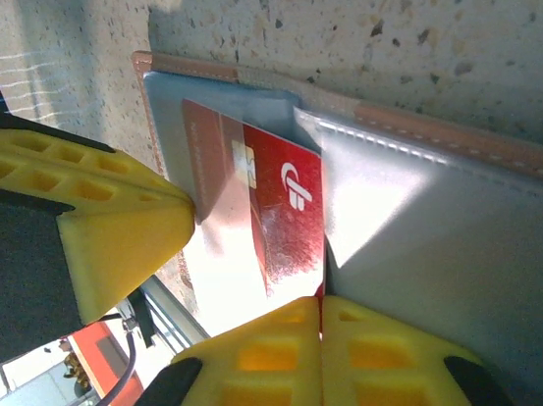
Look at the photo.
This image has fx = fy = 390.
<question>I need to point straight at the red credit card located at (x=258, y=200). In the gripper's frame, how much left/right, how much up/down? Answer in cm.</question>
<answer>Left: 1.5 cm / up: 2.5 cm.</answer>
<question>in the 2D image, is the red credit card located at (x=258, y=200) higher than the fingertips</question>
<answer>Yes.</answer>
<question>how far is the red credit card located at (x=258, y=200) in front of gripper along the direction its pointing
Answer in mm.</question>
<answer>14 mm.</answer>
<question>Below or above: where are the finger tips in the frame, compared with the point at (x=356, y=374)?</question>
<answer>Above.</answer>
